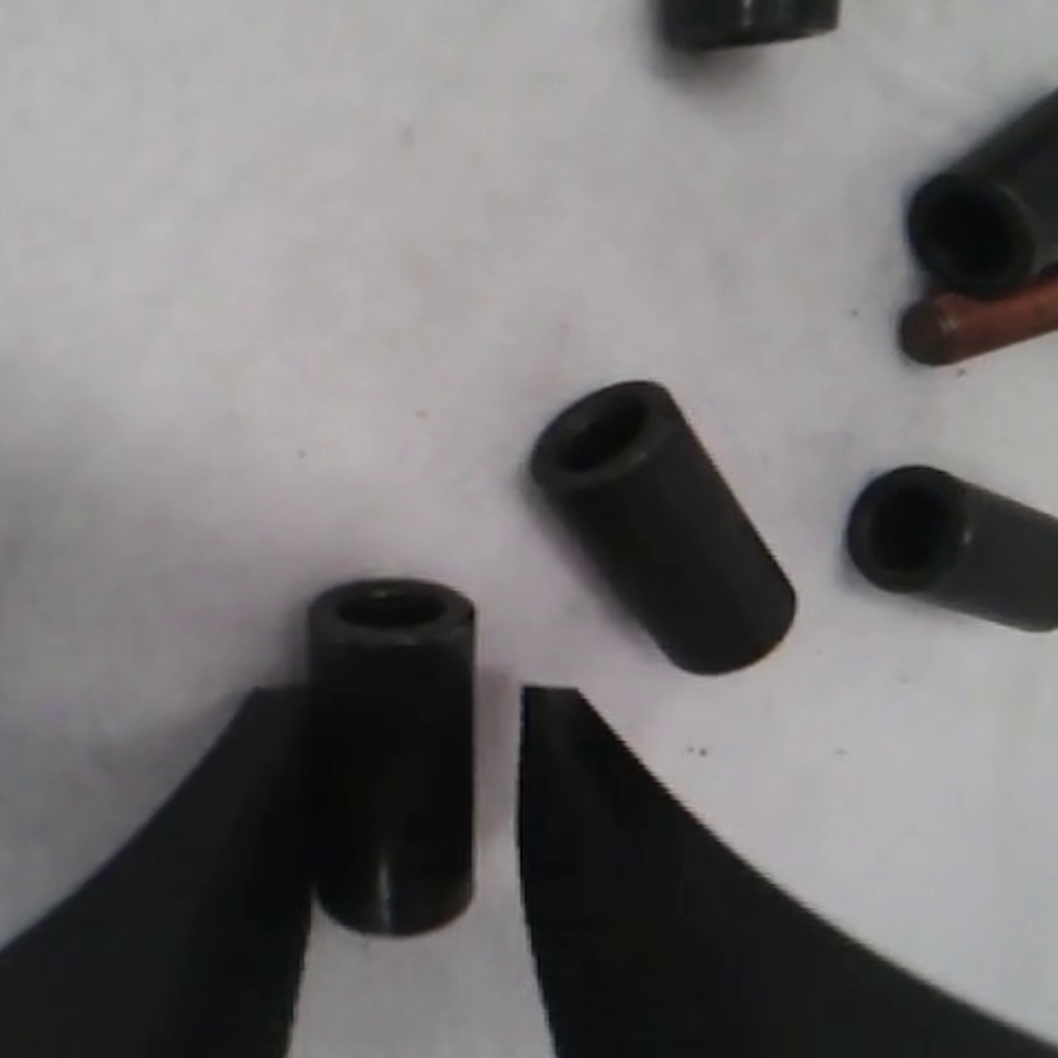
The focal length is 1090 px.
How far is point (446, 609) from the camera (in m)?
0.110
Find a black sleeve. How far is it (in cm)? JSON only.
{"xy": [391, 752], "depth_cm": 10.3}
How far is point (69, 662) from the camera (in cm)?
10.8
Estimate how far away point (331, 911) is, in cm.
11.0
